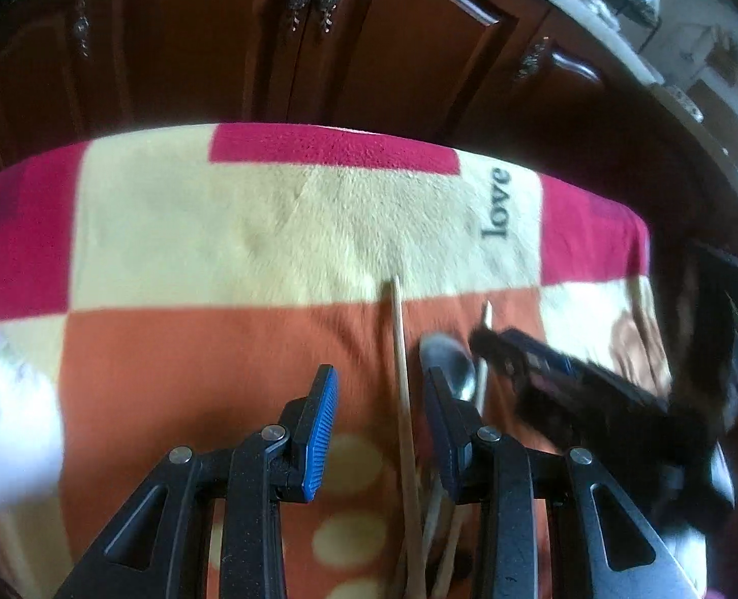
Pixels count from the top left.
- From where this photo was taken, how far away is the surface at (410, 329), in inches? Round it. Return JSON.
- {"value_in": 7}
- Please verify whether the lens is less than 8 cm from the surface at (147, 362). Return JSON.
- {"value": false}
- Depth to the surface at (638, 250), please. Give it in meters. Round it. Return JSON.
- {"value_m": 0.28}
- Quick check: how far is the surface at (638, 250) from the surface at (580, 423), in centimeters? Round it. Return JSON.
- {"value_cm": 34}
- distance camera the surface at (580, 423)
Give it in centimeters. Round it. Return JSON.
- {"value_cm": 9}
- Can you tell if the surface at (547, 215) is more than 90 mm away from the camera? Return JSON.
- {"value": true}
